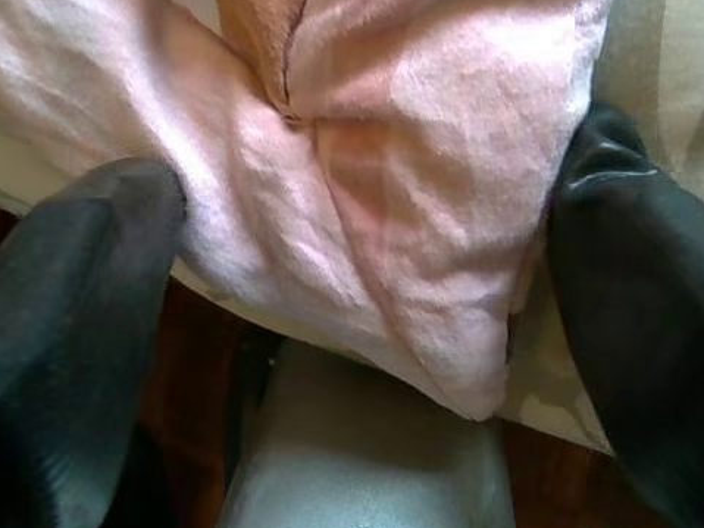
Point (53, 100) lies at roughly 95 millimetres from the camera.
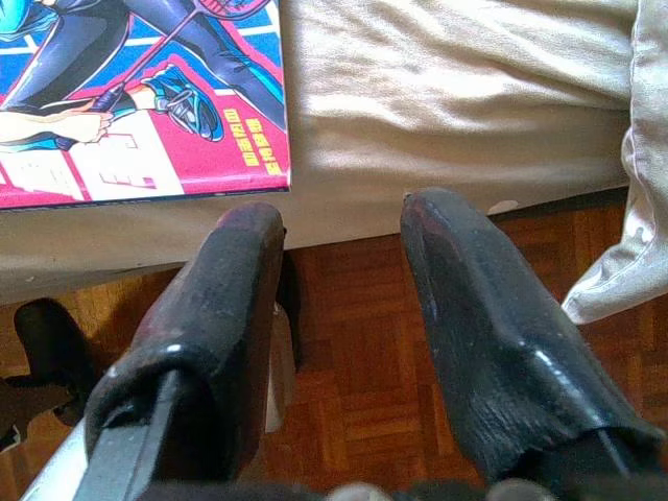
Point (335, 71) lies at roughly 205 millimetres from the camera.
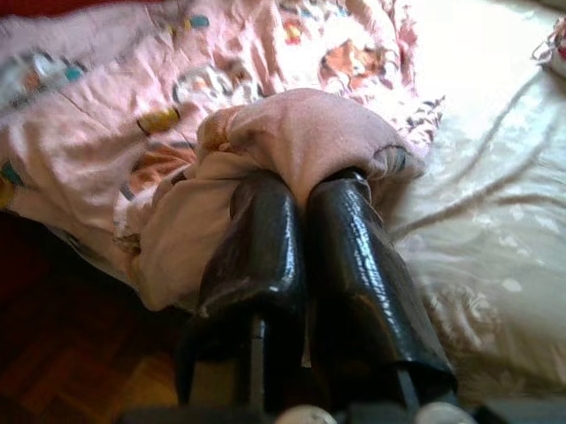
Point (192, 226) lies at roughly 112 millimetres from the camera.
